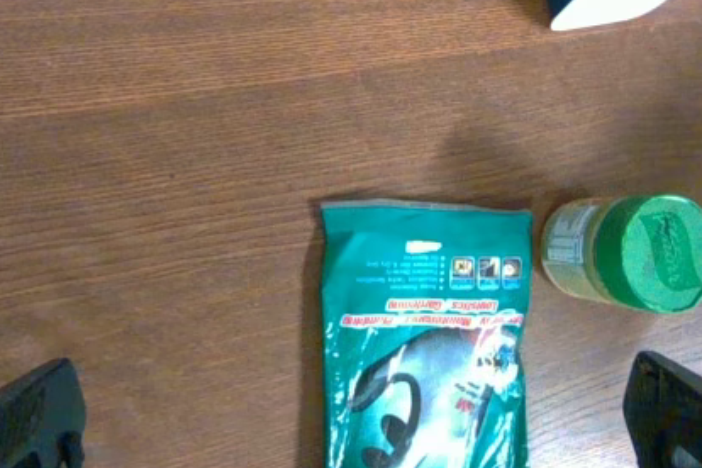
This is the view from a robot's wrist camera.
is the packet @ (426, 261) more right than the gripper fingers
yes
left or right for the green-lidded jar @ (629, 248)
right
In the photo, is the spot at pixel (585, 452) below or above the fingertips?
below
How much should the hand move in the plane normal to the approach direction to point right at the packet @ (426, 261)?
right 4.2 centimeters, down 11.6 centimeters
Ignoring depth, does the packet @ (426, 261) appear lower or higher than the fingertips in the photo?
higher
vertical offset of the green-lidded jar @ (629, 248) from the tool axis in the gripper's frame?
down 8.8 centimeters
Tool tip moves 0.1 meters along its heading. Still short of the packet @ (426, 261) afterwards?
yes
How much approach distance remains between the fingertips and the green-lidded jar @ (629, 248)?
18.5 centimeters
